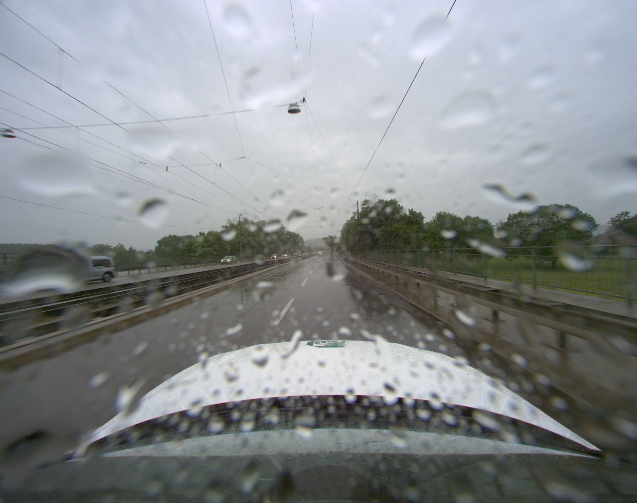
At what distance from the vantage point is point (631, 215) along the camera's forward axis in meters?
67.5

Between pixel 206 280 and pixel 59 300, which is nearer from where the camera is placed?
pixel 59 300

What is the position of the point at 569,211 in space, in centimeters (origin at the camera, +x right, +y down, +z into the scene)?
(5313, -826, 5141)

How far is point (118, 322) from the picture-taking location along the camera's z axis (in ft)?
17.2

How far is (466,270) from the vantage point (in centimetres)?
1133

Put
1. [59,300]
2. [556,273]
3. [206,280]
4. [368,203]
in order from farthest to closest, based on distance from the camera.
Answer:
[368,203], [206,280], [59,300], [556,273]

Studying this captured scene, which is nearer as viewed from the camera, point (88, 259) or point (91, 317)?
point (91, 317)

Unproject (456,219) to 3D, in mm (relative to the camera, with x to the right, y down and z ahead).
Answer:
(34725, -7843, 62118)

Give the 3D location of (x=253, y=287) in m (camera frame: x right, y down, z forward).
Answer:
(-3.12, 1.64, 10.61)

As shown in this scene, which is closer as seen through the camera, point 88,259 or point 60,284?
point 60,284

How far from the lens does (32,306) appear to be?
6990mm

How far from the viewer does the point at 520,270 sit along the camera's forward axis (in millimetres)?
8184

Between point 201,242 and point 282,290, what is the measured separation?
5584 centimetres

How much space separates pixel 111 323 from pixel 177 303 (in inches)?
87.5

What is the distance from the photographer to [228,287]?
440 inches

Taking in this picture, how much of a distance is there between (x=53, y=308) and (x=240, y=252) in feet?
201

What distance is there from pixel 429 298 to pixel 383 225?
1339 inches

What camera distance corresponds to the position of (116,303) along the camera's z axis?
7722 millimetres

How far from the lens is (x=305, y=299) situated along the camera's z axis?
759 cm

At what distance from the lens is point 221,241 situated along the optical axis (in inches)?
2314

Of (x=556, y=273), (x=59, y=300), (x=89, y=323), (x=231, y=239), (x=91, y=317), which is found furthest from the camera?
(x=231, y=239)

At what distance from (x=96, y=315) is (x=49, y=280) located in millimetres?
13161

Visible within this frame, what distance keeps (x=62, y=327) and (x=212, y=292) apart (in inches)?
185
